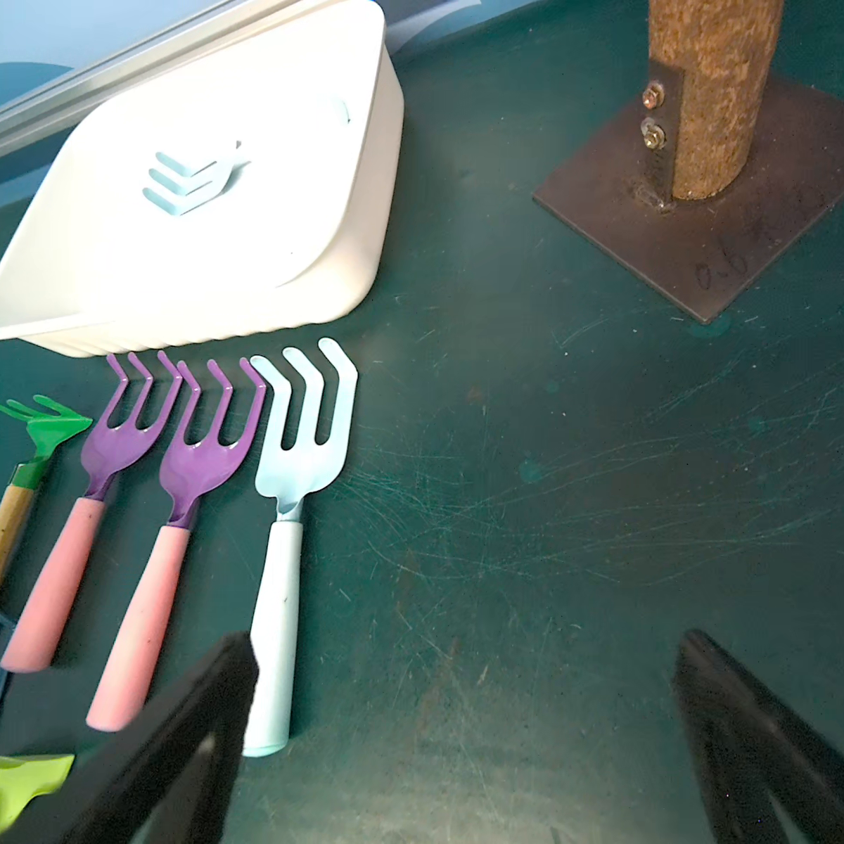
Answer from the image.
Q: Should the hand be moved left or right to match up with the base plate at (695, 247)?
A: right
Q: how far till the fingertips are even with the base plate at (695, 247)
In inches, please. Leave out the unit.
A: 8.5
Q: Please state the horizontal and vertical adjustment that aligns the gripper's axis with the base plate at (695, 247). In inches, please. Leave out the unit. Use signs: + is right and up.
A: 5.4, 1.6
